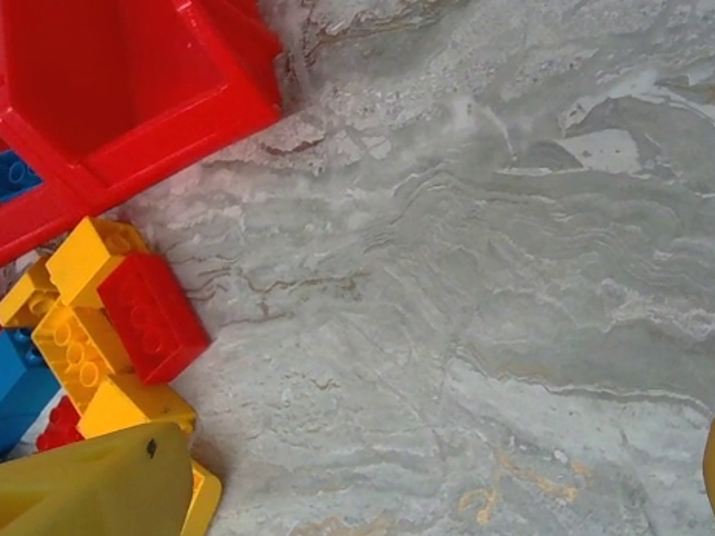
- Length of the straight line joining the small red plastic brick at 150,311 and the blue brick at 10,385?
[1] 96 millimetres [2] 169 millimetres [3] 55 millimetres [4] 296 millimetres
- [1] 96 millimetres
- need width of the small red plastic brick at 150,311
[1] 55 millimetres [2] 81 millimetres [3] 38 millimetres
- [3] 38 millimetres
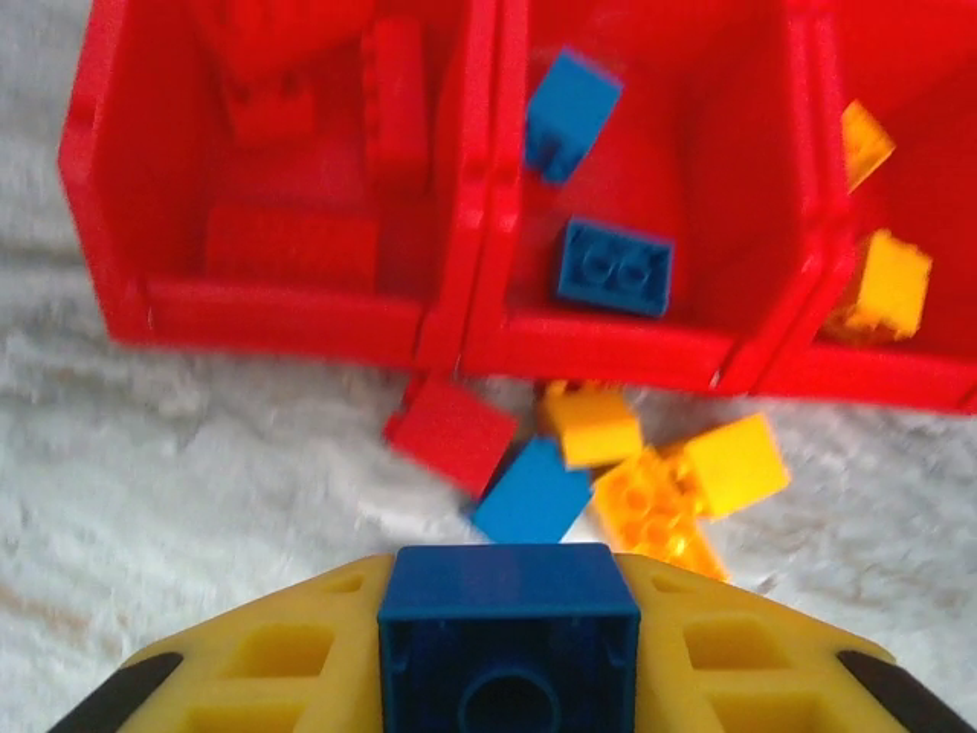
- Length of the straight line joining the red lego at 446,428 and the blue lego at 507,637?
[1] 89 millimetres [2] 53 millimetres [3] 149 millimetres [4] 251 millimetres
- [3] 149 millimetres
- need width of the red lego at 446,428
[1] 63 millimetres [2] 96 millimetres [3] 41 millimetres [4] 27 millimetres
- [3] 41 millimetres
